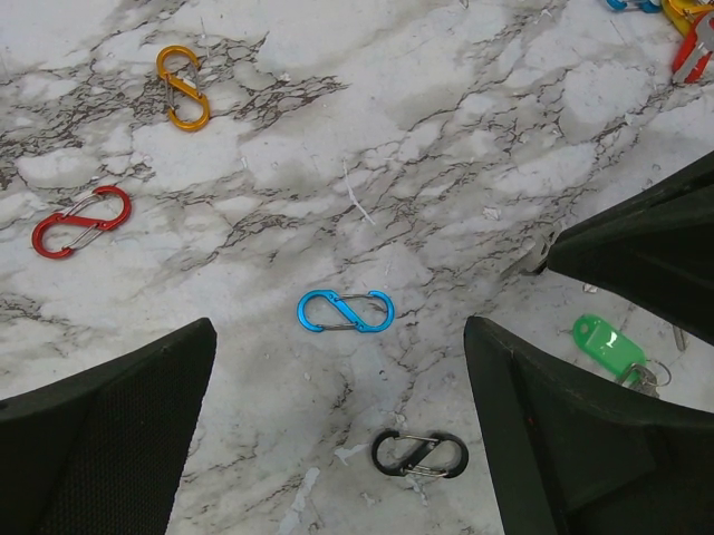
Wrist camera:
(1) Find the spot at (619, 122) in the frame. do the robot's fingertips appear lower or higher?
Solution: Lower.
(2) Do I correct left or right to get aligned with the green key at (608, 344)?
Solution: Right.
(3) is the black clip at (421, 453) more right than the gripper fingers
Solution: Yes.
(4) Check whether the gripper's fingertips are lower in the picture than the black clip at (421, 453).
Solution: No.
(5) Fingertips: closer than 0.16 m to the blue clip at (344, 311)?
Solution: Yes.
